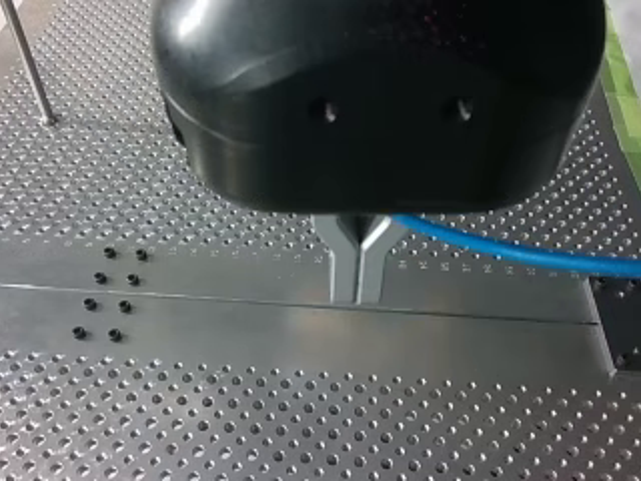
The distance from the camera to pixel (79,193) is 626 millimeters.
Relative to the camera, pixel (215,327) sits at a depth of 522 millimeters.
Pixel (493,429) is at a depth of 468 millimeters.
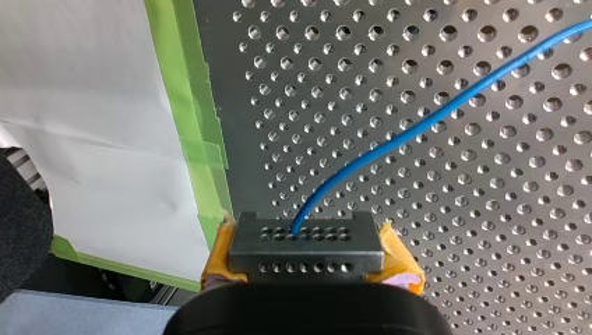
The distance from the camera to pixel (490,137) is 266 millimeters.
Relative to the camera, pixel (461,25) sits at a depth of 232 millimeters.
Pixel (478,46) is at a depth of 235 millimeters.
